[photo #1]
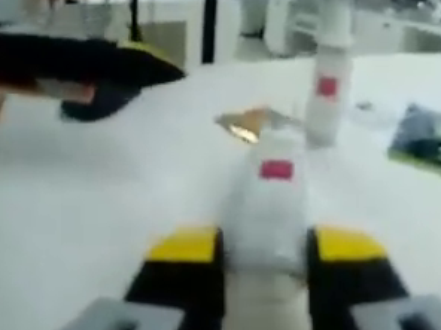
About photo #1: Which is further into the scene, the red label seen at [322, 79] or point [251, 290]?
Probably the red label seen at [322, 79].

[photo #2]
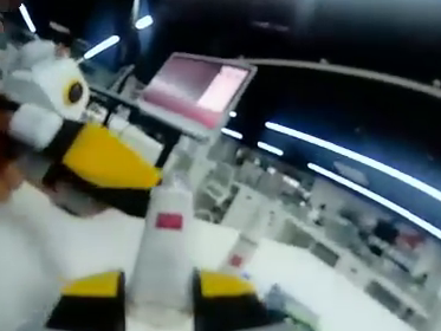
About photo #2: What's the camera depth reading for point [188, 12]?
Roughly 28.3 inches from the viewpoint.

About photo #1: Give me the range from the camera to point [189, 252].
Around 3.9 inches.

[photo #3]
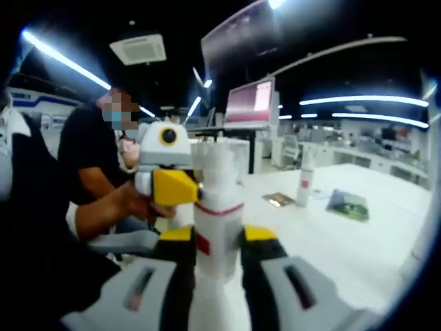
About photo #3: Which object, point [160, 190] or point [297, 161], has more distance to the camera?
That would be point [297, 161].

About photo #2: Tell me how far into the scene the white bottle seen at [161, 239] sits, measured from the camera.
4.7 inches from the camera.

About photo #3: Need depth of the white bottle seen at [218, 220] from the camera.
Close to 3.4 inches.

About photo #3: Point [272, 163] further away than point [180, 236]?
yes

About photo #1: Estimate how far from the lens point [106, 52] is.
It's roughly 6.8 inches from the lens.

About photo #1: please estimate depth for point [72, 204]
Maybe 7.0 inches.

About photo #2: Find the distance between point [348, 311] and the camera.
Point [348, 311] sits about 18.9 inches away.

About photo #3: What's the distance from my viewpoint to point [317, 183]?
Roughly 16.1 inches.

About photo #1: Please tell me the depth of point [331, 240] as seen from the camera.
I'd estimate 4.0 inches.

